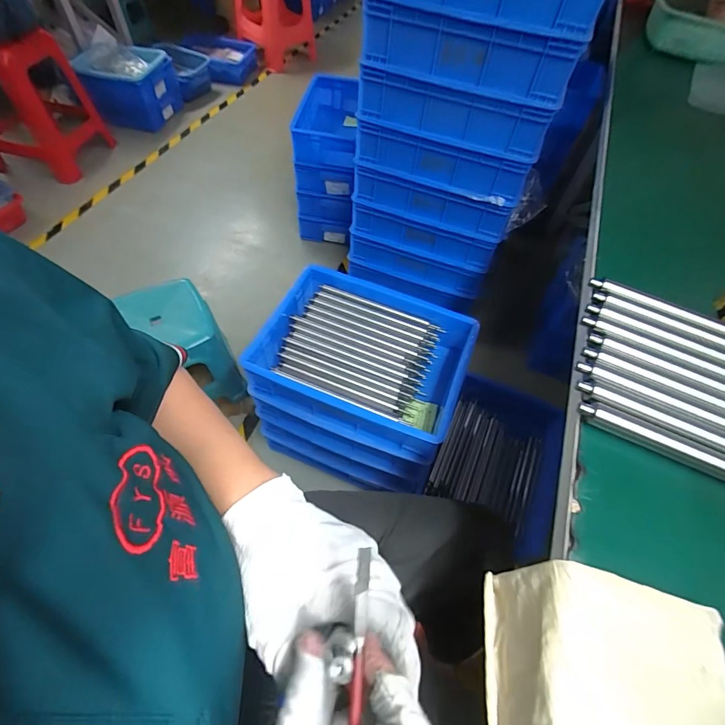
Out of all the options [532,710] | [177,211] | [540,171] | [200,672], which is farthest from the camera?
[177,211]

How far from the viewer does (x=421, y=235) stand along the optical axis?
1033 millimetres

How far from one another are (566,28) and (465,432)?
831 mm

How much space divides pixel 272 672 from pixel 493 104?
34.66 inches

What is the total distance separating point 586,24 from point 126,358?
77.8 centimetres

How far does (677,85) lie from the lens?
71.0cm

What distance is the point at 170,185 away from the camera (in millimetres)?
1659

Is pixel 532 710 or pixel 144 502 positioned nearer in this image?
pixel 144 502

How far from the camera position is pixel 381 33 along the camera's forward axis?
2.355 feet

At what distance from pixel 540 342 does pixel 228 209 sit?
4.331ft

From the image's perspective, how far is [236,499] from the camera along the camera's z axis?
0.259 meters

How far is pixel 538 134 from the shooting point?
2.449 ft

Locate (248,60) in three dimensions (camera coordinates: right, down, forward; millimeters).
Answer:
(-642, -1699, 2220)

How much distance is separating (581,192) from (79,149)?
2.038 m

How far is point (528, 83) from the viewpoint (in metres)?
0.684

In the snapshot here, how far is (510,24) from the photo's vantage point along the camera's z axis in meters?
0.621

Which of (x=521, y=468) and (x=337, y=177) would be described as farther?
(x=337, y=177)

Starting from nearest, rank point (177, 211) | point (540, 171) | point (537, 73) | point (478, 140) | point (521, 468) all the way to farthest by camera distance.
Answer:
point (537, 73) → point (478, 140) → point (521, 468) → point (540, 171) → point (177, 211)

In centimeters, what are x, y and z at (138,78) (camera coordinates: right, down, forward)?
(-99.4, -126.4, 175.1)

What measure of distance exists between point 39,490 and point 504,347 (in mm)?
1176

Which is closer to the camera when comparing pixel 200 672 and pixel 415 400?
pixel 200 672

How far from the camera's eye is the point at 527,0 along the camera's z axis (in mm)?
596

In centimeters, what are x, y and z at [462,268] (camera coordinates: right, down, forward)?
(27.2, -25.5, 106.9)
